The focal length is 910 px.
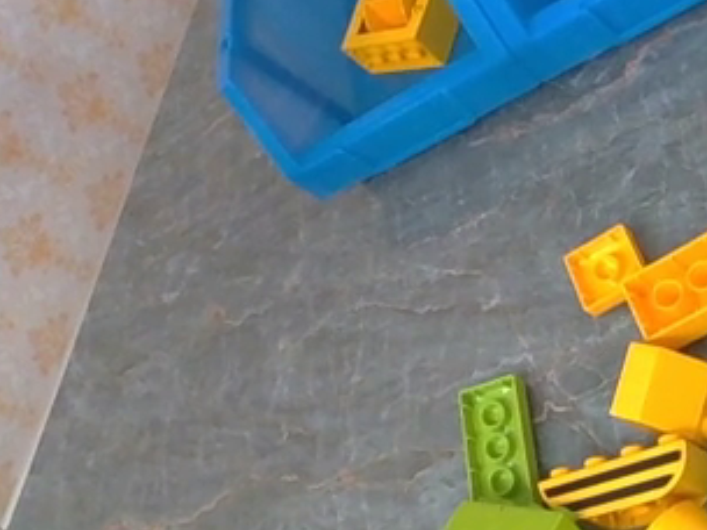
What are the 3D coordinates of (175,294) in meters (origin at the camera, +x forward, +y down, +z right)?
(0.667, 0.022, -0.133)

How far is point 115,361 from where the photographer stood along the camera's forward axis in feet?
2.252

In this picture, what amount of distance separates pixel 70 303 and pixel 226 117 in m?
0.251

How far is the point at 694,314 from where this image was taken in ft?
1.245

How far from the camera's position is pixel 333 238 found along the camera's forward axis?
575 millimetres

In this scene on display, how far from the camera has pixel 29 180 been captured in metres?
0.794

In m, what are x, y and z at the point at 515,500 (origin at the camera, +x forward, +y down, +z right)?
(0.414, 0.106, 0.072)

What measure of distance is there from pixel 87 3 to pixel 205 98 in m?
0.183

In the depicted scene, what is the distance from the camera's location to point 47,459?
69.8 cm

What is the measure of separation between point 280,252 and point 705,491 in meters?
0.319

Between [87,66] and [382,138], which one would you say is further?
[87,66]

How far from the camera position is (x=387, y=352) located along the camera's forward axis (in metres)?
0.510

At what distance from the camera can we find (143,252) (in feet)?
2.360

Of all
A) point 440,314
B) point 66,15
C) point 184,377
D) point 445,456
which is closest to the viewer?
point 445,456

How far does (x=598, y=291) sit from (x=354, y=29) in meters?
0.249

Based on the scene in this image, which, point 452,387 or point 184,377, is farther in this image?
point 184,377

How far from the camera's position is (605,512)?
361mm

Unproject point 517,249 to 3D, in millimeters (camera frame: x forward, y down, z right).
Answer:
(477, -8, 84)

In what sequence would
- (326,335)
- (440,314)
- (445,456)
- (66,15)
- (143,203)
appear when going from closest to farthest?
1. (445,456)
2. (440,314)
3. (326,335)
4. (143,203)
5. (66,15)

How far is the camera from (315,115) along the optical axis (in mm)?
563

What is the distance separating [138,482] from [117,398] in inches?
3.02

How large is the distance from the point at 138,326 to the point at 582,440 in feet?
1.250

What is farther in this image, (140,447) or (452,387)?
(140,447)
